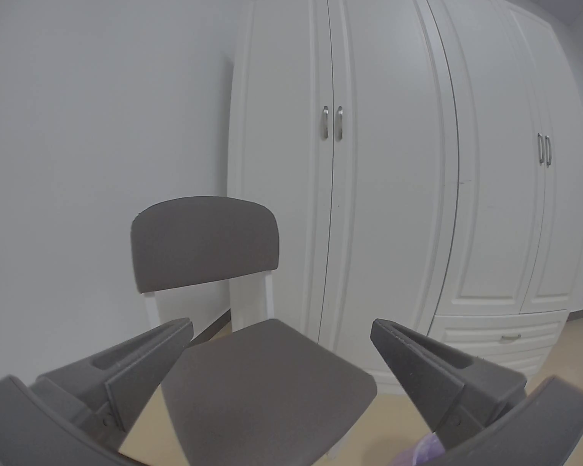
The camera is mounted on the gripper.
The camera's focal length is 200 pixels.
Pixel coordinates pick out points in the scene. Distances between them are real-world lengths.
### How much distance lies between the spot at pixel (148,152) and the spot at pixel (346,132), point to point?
Straight line: 69.3cm.

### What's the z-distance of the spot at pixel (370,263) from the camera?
Around 61.8cm.

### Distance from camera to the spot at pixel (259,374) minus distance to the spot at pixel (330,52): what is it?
Estimated -14.9cm.

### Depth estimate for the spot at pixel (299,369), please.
Its depth is about 39.6cm.

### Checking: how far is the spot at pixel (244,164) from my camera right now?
Looks like 69.0cm.

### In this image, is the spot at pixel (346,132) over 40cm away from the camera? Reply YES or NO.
YES

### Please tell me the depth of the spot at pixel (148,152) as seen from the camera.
It's about 58.1cm away.

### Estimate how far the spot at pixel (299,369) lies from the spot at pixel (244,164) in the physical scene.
I get 66.0cm.

